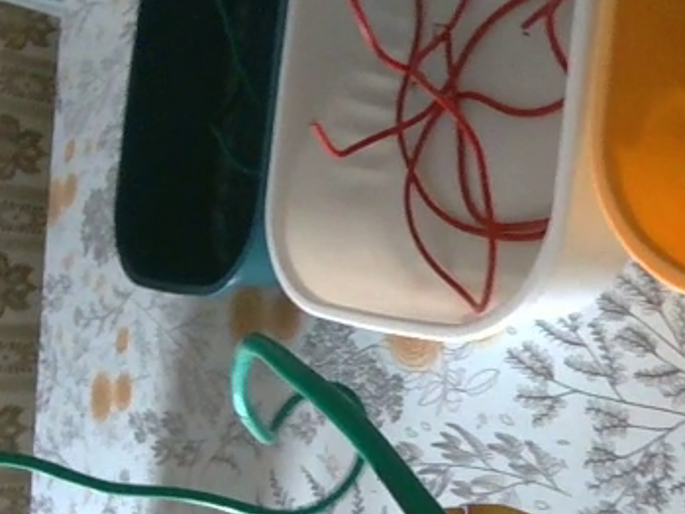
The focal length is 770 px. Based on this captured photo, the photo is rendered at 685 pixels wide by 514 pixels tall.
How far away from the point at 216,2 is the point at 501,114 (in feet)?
0.807

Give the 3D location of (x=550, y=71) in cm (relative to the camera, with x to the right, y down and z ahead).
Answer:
(8.5, -7.6, 30.6)

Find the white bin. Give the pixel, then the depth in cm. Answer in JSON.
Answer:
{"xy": [315, 246], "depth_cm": 34.4}

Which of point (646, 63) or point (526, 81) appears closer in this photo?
point (646, 63)

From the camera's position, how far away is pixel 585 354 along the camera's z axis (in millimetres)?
284

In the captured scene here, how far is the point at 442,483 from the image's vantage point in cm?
33.7

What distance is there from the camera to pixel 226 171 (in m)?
0.497

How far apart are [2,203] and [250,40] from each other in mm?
441

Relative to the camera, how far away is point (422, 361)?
35.3 cm

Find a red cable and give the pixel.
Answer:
[452,79]

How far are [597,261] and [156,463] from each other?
0.396 m

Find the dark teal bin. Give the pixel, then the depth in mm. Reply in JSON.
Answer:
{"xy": [167, 177], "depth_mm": 484}

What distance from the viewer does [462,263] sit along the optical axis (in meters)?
0.336

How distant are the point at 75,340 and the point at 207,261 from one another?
0.837ft

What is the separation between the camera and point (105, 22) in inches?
27.74

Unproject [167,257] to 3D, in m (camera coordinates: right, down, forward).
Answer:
(-0.100, 0.001, 0.469)

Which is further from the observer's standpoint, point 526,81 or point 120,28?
point 120,28

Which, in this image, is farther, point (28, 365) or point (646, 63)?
point (28, 365)

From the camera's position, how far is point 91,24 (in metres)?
0.734

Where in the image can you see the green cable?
(338, 416)

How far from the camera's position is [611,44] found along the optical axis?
8.39 inches
